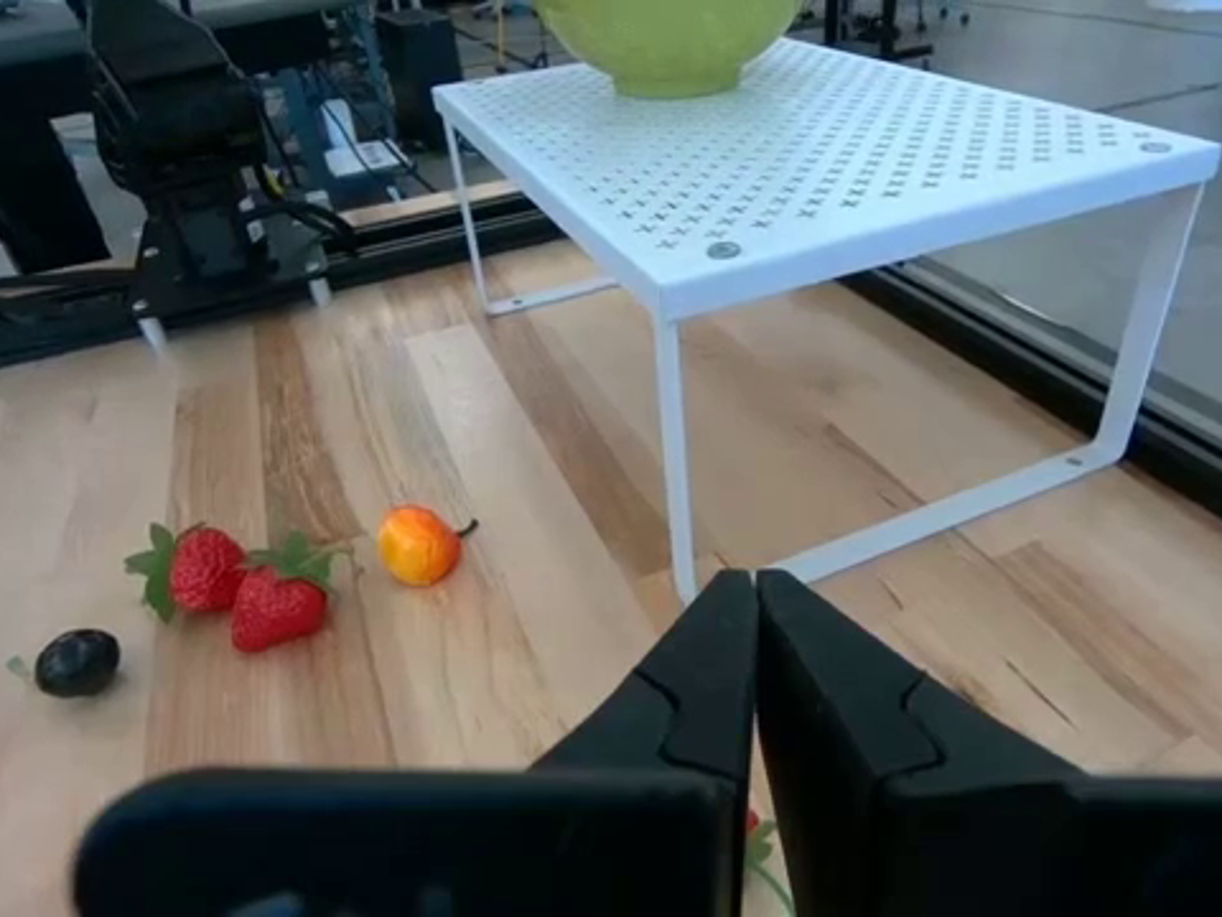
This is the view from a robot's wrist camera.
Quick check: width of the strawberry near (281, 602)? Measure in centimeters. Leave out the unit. 3.0
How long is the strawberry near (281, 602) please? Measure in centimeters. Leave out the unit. 4.4
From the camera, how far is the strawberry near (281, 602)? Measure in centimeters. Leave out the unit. 30.3
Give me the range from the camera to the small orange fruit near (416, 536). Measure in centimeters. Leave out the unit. 32.7
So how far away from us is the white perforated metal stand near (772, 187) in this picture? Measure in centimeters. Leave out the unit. 28.5
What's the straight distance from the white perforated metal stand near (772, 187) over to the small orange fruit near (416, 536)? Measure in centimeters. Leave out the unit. 18.9
